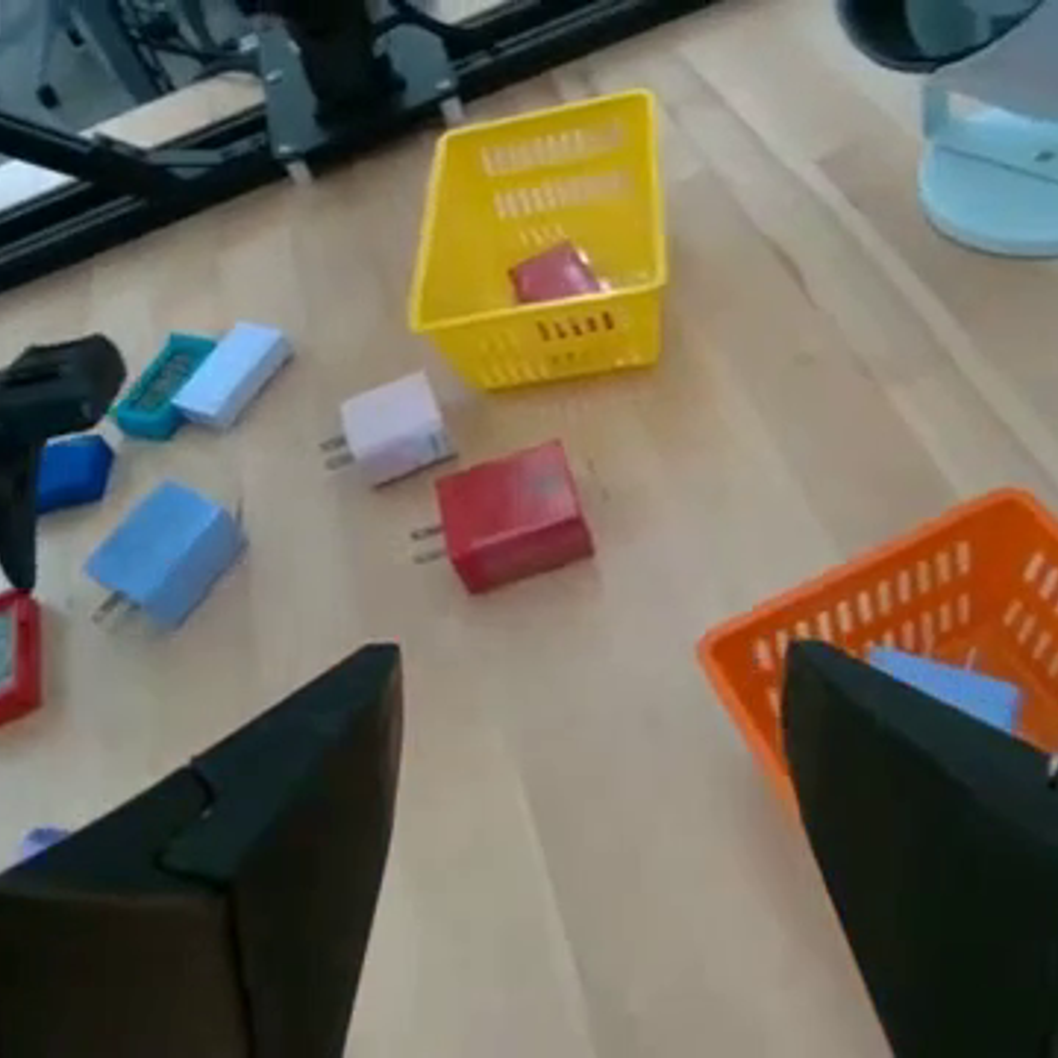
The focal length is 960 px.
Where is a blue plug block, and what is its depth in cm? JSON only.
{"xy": [168, 553], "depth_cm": 41.2}
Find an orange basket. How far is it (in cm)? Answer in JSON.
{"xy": [991, 598], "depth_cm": 31.1}
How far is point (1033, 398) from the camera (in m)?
0.373
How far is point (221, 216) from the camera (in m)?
0.622
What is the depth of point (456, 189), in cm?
48.9
